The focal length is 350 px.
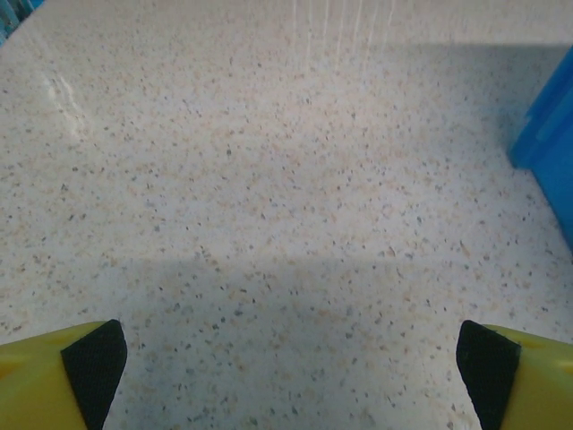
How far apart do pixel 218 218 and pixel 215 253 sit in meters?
0.024

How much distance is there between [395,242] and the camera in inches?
7.54

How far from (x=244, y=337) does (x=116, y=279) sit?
0.073 meters

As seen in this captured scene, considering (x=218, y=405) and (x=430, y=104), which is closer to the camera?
(x=218, y=405)

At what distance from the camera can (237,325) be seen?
16.4 centimetres

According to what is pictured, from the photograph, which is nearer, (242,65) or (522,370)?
(522,370)

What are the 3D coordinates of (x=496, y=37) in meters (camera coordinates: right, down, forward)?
(0.196, -0.166, 0.322)

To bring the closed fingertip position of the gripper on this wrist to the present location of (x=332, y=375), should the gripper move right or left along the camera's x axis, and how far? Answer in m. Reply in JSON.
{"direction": "right", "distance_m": 0.019}

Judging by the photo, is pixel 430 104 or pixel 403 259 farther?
pixel 430 104

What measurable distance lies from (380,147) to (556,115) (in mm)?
96

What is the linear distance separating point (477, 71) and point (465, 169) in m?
0.121

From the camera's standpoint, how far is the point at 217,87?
275 mm

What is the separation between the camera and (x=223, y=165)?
225mm

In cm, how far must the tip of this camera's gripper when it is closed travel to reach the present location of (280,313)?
7.6

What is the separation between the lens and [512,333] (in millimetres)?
83

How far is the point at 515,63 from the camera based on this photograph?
29.7cm

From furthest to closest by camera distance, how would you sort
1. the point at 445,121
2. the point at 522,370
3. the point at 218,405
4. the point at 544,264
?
the point at 445,121 > the point at 544,264 > the point at 218,405 > the point at 522,370

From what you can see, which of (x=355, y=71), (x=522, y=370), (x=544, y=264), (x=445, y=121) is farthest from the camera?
(x=355, y=71)

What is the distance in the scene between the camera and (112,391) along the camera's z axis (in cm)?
8.8

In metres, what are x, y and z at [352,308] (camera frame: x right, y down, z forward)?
(0.032, 0.046, 0.169)

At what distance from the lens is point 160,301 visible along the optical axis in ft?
0.561

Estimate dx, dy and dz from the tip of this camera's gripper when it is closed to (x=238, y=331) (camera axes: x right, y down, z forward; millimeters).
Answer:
(-24, 21, 69)

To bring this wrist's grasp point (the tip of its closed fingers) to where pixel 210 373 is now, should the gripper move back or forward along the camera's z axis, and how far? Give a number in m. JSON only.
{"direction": "forward", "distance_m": 0.059}

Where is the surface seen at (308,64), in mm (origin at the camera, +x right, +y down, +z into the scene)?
(19, -126, 294)

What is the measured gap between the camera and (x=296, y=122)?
25.0 centimetres

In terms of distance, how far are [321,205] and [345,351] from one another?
0.083 m

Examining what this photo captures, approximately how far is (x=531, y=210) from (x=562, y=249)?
2.8 centimetres
